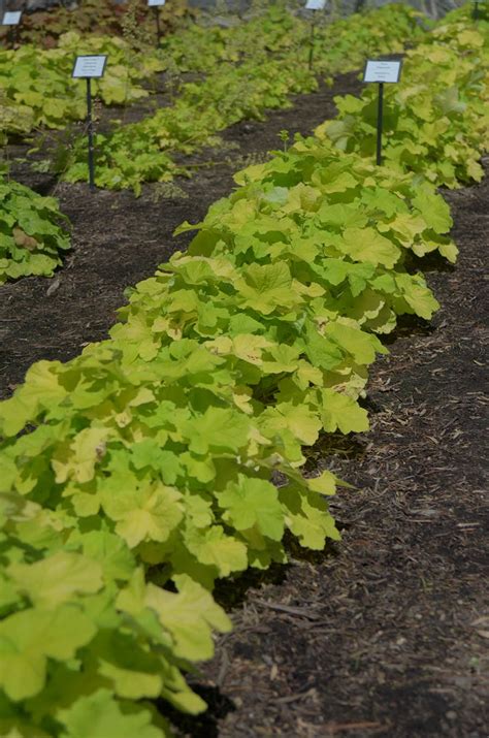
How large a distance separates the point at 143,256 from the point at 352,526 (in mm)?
2909

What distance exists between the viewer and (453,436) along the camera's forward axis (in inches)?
144

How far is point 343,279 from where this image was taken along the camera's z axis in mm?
3883

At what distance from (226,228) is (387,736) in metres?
2.45

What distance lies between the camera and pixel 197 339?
3.43 metres

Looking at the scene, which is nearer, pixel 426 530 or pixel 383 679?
pixel 383 679

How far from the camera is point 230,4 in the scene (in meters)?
14.8

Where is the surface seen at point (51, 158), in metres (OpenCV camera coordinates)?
(-1.53, -1.67, 7.47)

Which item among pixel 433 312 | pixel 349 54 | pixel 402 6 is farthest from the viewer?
pixel 402 6

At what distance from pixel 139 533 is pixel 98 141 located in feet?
17.5

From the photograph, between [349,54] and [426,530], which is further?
[349,54]

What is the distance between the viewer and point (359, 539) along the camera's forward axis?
10.0 ft

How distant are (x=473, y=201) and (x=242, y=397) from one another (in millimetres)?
3847

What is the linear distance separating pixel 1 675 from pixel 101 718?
0.21 m

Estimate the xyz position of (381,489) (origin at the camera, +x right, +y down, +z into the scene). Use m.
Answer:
(0.48, 0.43, 3.33)

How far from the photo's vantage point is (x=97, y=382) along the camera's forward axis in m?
2.71

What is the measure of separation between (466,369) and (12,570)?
9.01 feet

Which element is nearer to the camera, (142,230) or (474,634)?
(474,634)

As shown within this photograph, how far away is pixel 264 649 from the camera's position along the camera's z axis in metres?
2.54

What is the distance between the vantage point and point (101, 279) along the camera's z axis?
5.31 meters

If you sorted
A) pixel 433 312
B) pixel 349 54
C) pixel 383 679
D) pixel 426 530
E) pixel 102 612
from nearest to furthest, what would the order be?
pixel 102 612 < pixel 383 679 < pixel 426 530 < pixel 433 312 < pixel 349 54

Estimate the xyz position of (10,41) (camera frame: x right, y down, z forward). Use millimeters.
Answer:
(-2862, -4006, 11539)

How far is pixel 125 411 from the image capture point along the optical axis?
2676 mm
